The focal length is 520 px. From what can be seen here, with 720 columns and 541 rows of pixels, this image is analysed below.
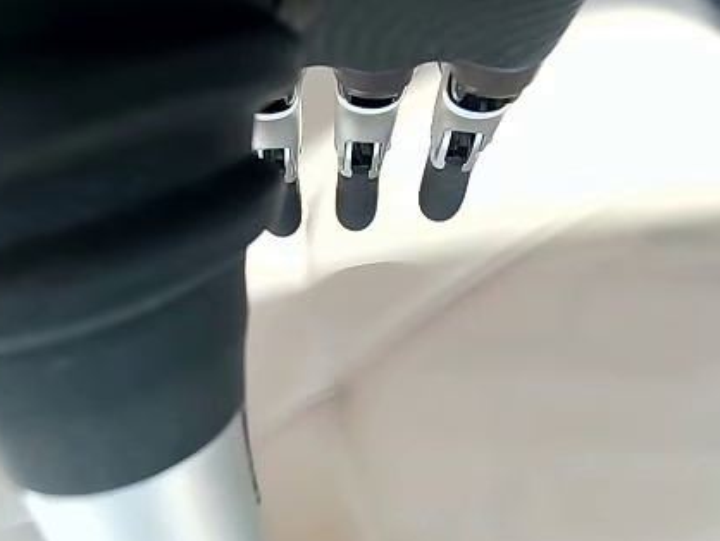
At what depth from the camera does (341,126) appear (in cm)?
15.9

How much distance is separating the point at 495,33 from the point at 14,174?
0.073 m

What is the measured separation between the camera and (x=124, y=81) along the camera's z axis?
45mm

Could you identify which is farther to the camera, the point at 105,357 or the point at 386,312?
the point at 386,312

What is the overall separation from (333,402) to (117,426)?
403mm

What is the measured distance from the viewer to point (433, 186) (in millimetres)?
179

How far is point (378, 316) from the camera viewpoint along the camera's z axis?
1.303ft

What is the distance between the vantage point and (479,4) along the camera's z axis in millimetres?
78

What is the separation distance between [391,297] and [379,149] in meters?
0.224

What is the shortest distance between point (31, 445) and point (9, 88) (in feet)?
0.138

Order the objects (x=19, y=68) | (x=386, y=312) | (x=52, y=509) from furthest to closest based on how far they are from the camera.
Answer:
(x=386, y=312)
(x=52, y=509)
(x=19, y=68)

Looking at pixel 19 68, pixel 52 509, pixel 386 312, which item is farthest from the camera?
pixel 386 312

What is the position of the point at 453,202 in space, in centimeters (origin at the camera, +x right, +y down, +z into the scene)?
(3.3, -2.4, 18.5)

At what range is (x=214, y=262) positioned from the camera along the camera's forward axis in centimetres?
6.0

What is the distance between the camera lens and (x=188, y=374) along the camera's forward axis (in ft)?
0.206

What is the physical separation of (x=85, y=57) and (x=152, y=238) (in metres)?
0.019

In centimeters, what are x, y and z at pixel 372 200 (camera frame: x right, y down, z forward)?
(0.4, -2.6, 19.2)

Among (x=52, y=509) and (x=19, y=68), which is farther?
(x=52, y=509)

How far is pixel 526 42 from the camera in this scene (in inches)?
3.58

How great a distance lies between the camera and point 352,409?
16.82 inches

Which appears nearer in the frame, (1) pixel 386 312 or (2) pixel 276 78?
(2) pixel 276 78

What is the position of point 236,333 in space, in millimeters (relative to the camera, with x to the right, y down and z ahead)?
(-17, 9, 69)

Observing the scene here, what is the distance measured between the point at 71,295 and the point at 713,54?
1.241 ft
